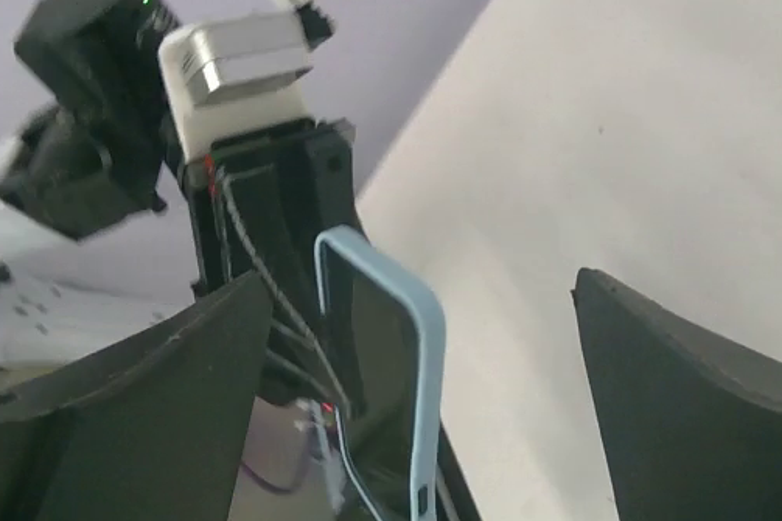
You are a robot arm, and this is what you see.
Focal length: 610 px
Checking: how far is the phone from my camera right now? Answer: 26.0 cm
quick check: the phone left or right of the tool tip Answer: left
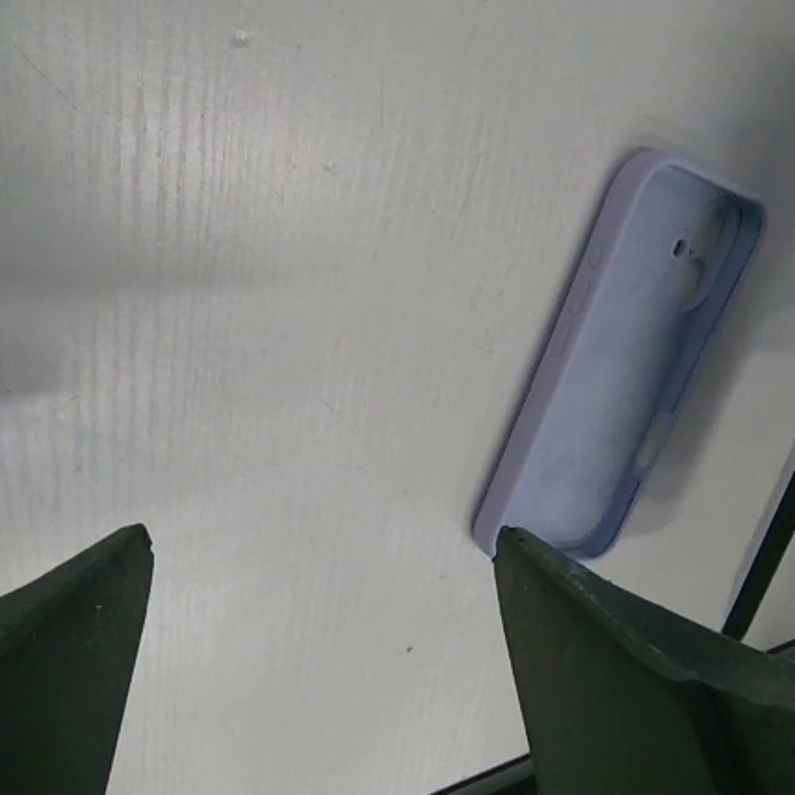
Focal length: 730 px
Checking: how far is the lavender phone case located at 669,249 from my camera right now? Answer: 25.4 cm
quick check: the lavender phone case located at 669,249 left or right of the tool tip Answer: right
